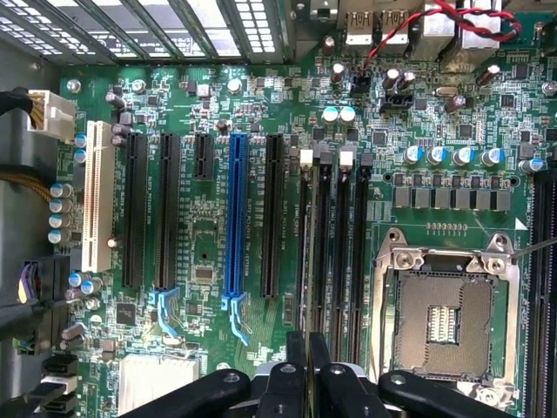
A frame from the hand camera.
> Would you say the empty processor socket is wider than 30 millimetres?
Yes
> From the empty processor socket seen at (443,319), how far is the ram seen at (306,260)?
81 millimetres
> Camera distance of the ram?
193 millimetres
> How far from the camera would you say the empty processor socket is?
186 millimetres
